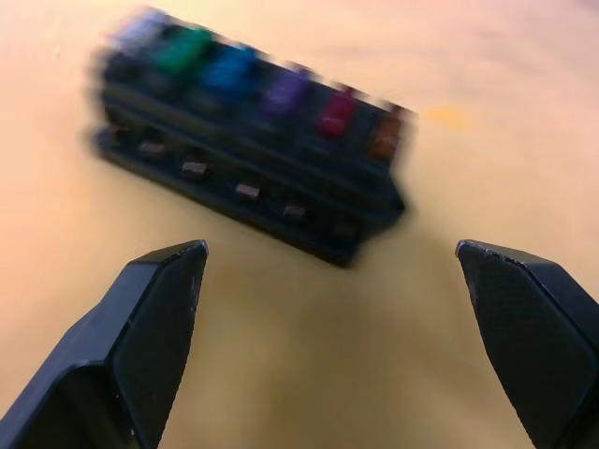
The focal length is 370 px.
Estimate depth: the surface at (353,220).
It's 11.8 centimeters away.
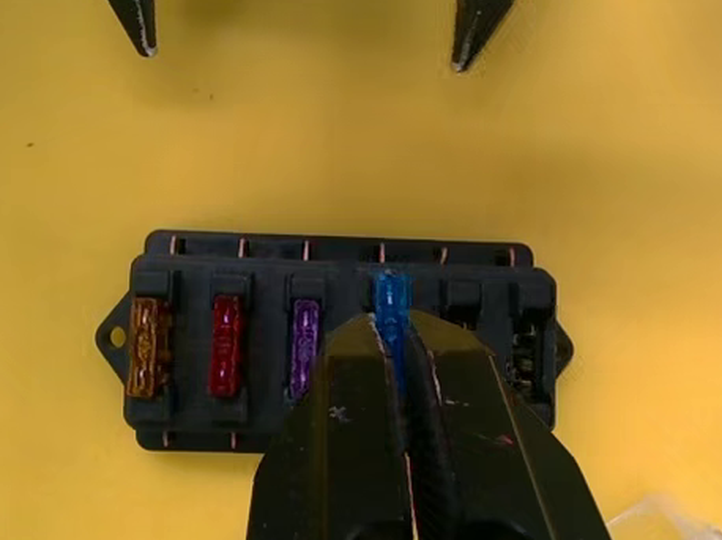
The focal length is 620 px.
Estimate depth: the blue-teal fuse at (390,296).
It's 10.4 centimeters away.
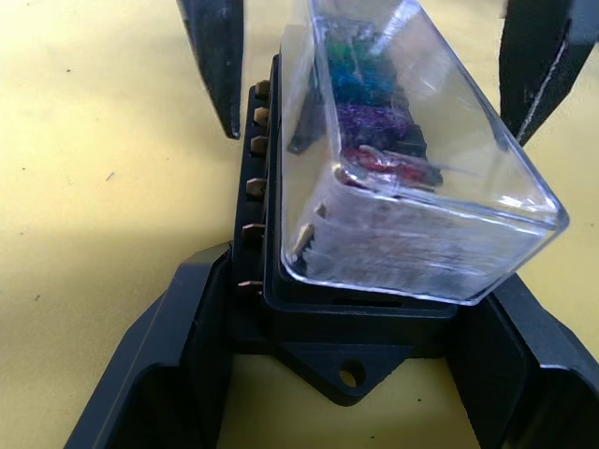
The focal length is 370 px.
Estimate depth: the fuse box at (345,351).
It's 7.7 centimeters away.
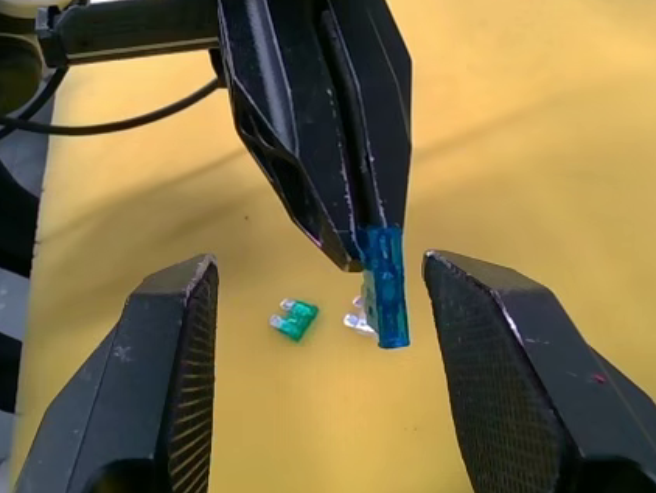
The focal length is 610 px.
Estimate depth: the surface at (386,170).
It's 10.4 centimeters away.
